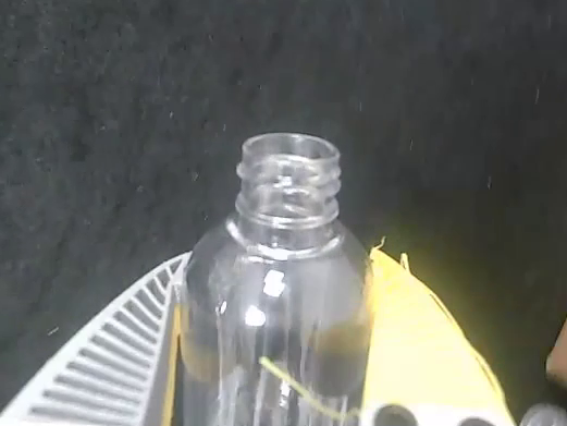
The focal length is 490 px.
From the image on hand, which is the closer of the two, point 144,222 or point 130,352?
point 130,352

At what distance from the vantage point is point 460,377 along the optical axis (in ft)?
0.30

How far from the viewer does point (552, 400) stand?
184 mm

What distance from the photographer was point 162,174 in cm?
17.2

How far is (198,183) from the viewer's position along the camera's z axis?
0.17m

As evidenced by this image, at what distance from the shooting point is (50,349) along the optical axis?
0.546 feet

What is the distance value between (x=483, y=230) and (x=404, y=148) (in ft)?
0.14

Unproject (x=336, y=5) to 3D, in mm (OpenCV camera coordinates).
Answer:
(19, -75, 178)

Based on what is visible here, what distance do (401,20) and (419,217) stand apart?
0.07 meters

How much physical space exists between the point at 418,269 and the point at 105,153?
118 mm

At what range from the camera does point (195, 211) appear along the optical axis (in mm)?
173

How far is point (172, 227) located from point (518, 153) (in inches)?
5.07

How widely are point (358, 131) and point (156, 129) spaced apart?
0.07 metres

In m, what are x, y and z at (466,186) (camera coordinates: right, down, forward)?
(0.067, -0.010, 0.183)

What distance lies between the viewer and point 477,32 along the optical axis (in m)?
0.18

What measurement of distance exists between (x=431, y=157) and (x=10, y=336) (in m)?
0.16

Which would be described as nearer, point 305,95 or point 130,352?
point 130,352

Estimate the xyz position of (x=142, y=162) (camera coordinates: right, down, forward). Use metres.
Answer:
(-0.050, -0.018, 0.171)

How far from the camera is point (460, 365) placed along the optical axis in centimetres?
9.4

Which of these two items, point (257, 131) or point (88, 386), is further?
point (257, 131)

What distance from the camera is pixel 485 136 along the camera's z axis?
18.4cm
